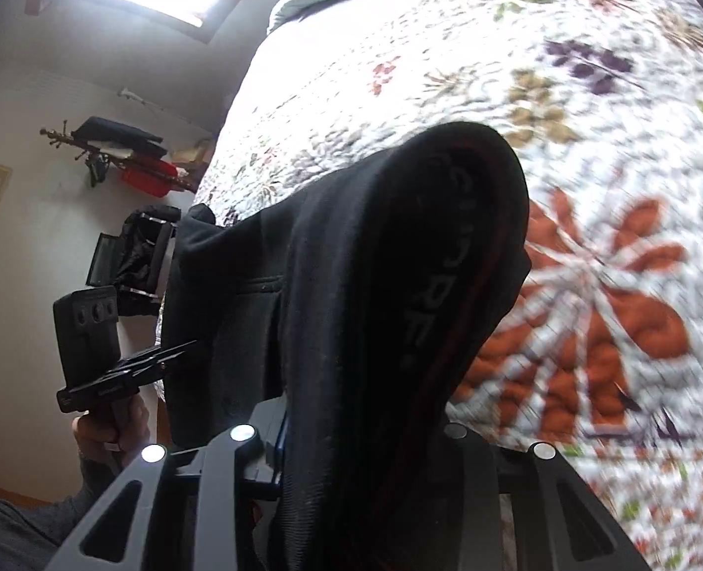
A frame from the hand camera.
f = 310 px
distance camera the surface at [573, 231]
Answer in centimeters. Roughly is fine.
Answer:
15 centimeters
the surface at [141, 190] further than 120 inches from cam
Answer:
No
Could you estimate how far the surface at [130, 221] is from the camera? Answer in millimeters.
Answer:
1668 millimeters
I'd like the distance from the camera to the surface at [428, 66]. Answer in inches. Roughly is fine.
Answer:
12 inches
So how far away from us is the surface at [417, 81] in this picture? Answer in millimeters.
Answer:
313 millimeters
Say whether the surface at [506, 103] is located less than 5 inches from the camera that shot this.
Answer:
No
